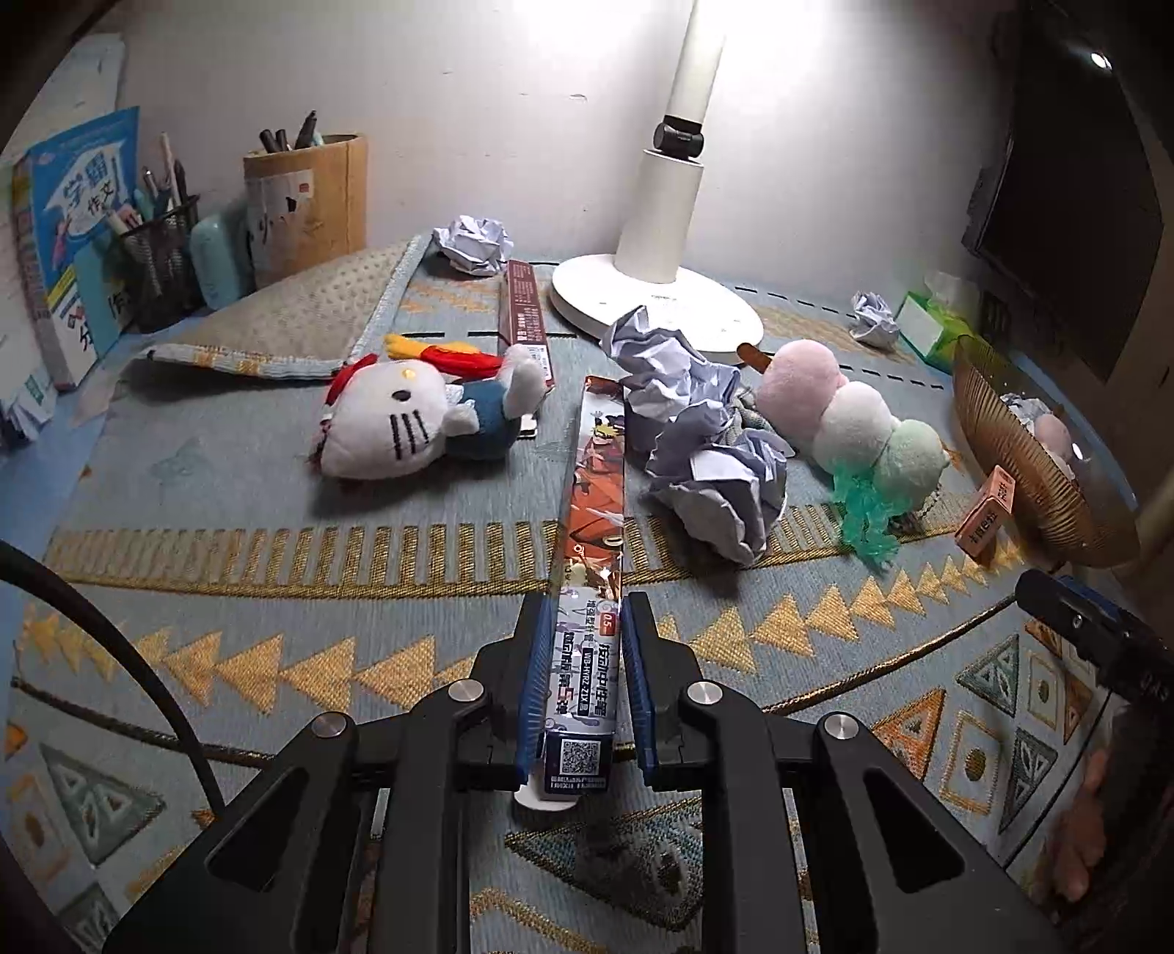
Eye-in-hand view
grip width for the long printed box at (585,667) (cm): 1.8
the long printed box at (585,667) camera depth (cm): 11.1
